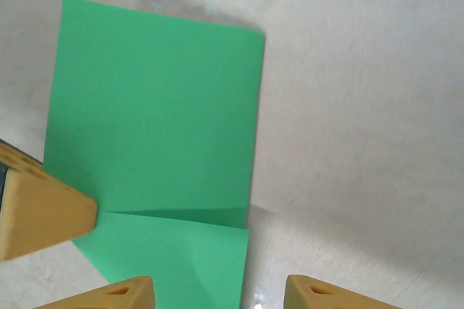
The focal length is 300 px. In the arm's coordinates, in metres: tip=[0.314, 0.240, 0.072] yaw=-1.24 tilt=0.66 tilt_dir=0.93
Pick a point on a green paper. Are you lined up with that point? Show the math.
Green paper: at (153, 114)
Spot straight below the gripper: (271, 256)
Error right in the image ~ -0.054 m
Error up in the image ~ 0.073 m
Image right, in the arm's axes = (cos(yaw), sin(yaw)) = (cos(-1.24), sin(-1.24)) = (0.325, -0.946)
Image up, in the arm's axes = (-sin(yaw), cos(yaw)) = (0.946, 0.325)
Move = error right * image right + error up * image up = -0.054 * (0.325, -0.946) + 0.073 * (0.946, 0.325) = (0.052, 0.075) m
Goal = tip + move = (0.314, 0.240) + (0.052, 0.075) = (0.366, 0.315) m
Length of the move = sqrt(0.052**2 + 0.075**2) = 0.091 m
Lined up (within 0.02 m)? 0.091 >= 0.02, so no
